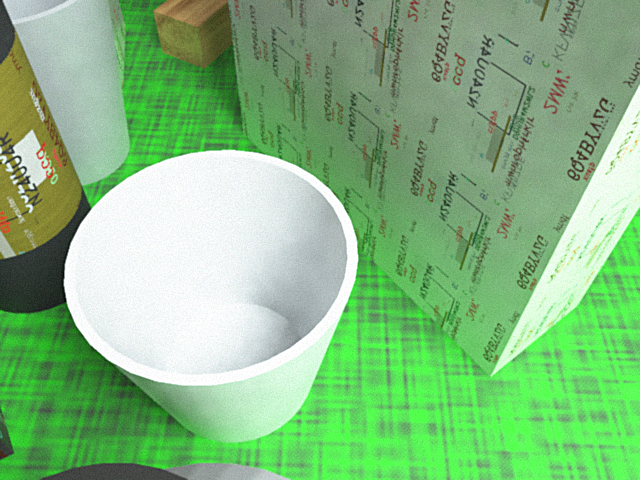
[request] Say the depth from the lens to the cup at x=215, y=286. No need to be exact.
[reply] Approx. 264 millimeters
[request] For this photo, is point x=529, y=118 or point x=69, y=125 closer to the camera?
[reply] Point x=529, y=118
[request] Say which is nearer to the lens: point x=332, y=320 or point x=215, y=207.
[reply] Point x=332, y=320
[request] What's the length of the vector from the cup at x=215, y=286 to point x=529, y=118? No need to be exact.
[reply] Approx. 148 millimeters
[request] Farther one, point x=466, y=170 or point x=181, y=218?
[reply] Point x=181, y=218
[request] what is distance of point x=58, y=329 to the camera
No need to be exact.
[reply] Approx. 270 millimeters
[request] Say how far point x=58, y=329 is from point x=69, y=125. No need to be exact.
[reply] Approx. 93 millimeters
